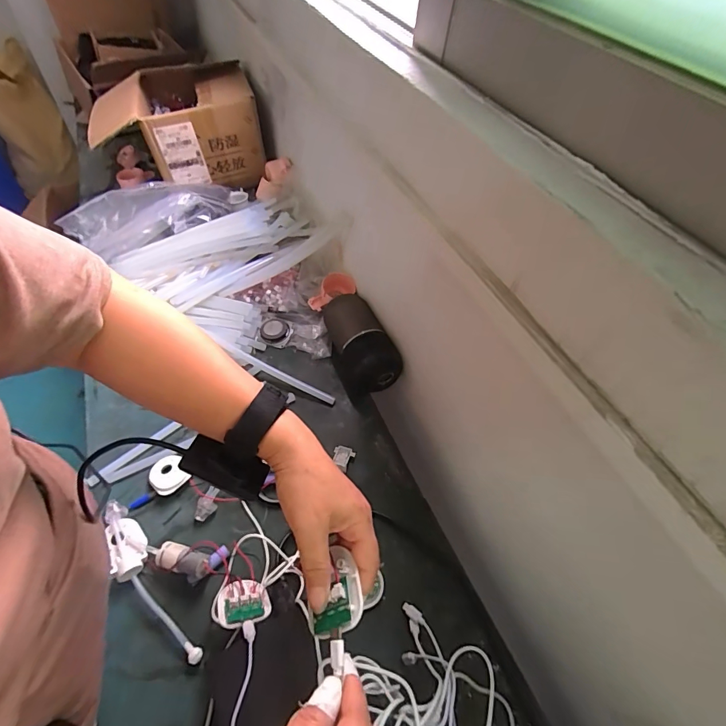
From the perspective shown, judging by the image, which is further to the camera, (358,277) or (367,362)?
(358,277)

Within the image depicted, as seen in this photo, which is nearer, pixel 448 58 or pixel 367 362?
pixel 448 58

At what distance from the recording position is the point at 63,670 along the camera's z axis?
1.065ft

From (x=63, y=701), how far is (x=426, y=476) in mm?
453

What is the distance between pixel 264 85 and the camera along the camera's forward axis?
0.899 meters

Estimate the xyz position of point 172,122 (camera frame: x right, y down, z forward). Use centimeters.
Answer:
(-39.0, -49.2, 80.3)

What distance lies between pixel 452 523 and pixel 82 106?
159.0 centimetres

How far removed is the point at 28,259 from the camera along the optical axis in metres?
0.240

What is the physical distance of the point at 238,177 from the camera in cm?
90.9

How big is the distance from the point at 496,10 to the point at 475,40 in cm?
2.6

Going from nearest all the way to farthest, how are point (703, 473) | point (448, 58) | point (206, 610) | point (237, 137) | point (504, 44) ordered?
point (703, 473), point (504, 44), point (448, 58), point (206, 610), point (237, 137)

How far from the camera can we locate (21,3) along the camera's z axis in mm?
1197

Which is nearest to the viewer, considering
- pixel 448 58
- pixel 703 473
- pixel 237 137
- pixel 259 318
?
pixel 703 473

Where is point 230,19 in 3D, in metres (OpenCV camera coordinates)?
(-0.321, -0.834, 0.939)

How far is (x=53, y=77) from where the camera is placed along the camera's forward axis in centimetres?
130.3

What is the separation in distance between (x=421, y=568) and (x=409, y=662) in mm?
96

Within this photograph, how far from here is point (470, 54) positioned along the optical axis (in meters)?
0.372

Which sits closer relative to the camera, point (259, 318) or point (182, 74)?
point (259, 318)

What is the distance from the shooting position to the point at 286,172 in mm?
825

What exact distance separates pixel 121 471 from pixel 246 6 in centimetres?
95.3

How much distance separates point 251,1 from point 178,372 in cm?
91.1

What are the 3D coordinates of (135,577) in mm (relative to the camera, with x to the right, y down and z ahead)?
(-259, 243, 478)

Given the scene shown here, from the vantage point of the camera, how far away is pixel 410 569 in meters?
0.504
